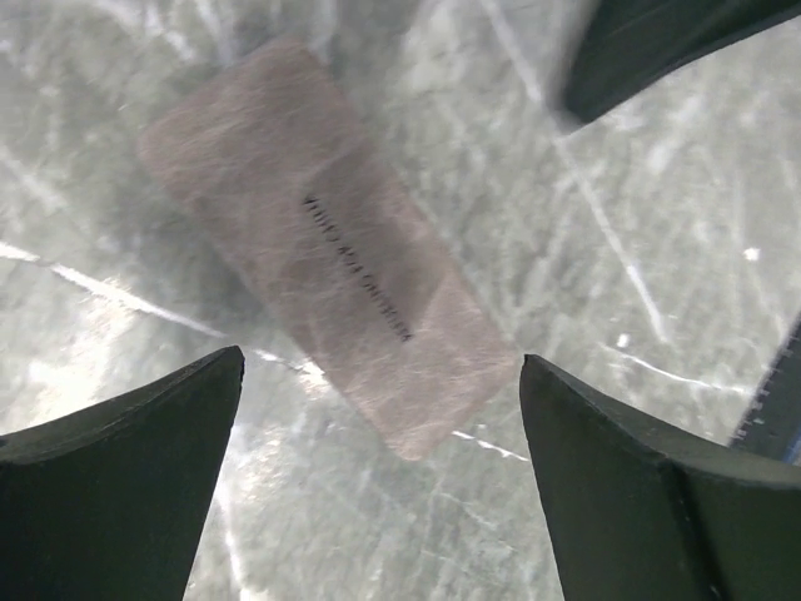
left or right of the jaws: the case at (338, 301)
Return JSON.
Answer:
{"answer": "left"}
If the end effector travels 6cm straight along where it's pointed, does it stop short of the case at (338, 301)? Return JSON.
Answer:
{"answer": false}
